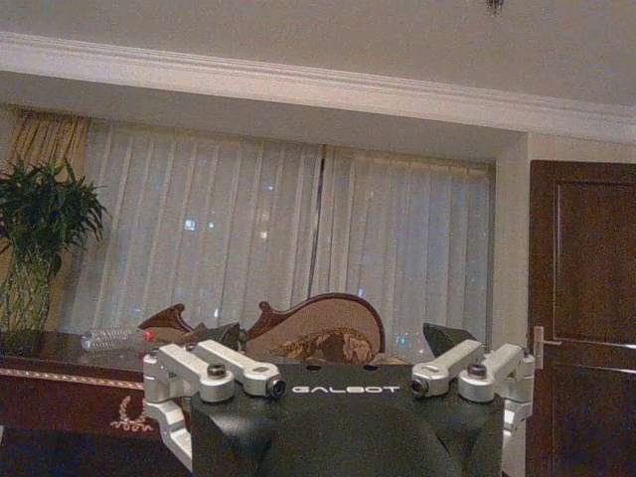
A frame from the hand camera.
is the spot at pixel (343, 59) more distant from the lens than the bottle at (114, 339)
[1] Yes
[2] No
[1] Yes
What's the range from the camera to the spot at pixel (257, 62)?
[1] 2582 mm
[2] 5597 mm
[1] 2582 mm
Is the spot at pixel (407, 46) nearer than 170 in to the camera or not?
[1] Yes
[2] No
[1] Yes
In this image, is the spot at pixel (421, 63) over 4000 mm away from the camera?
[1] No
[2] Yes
[1] No
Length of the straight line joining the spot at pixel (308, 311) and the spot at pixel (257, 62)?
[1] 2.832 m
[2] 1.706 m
[2] 1.706 m
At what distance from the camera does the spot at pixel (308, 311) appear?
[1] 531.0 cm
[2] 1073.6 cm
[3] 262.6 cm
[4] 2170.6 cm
[3] 262.6 cm
